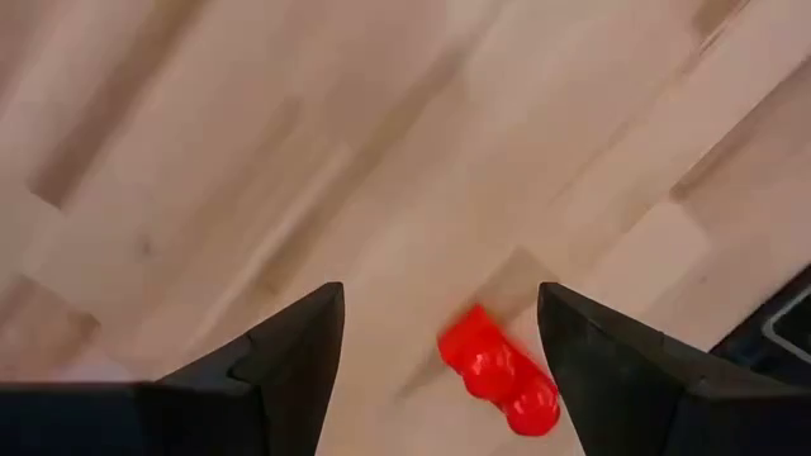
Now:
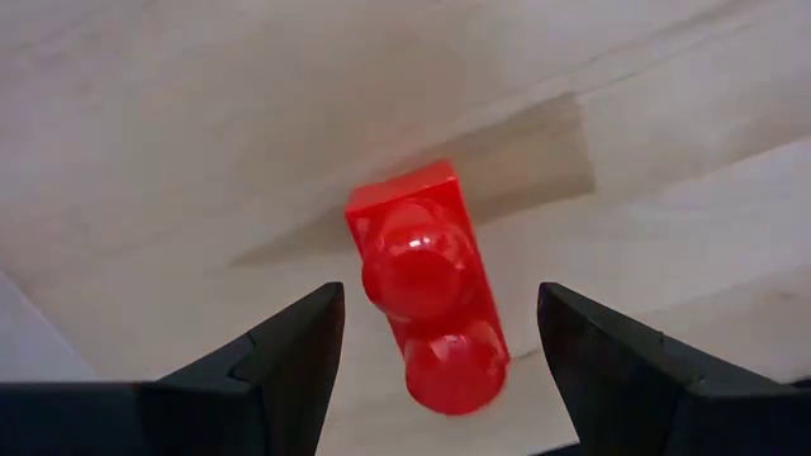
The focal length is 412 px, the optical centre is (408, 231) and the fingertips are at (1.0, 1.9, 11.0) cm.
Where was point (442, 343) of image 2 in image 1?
[518, 403]
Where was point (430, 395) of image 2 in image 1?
[521, 430]
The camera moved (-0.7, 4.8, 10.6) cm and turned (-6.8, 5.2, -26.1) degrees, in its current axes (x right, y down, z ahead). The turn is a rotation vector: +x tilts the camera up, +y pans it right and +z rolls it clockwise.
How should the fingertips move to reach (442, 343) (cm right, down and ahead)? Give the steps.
In image 1: (518, 403)
Lens distortion: small, but the point shifts too little to triangulate reliably
Depth ≈ 9.6 cm
Right of the camera = (x − centre x) × depth ÷ focal length = (442 − 408) × 9.6 ÷ 412 = 0.8 cm
Down from the camera = (y − centre y) × depth ÷ focal length = (343 − 231) × 9.6 ÷ 412 = 2.6 cm
From the fingertips = (right, down, depth) − fingertips = (0.8, 2.6, 9.6) − (1.0, 1.9, 11.0) = (-0.2, 0.7, -1.4) cm
Would the fingertips close on that exact spot? yes
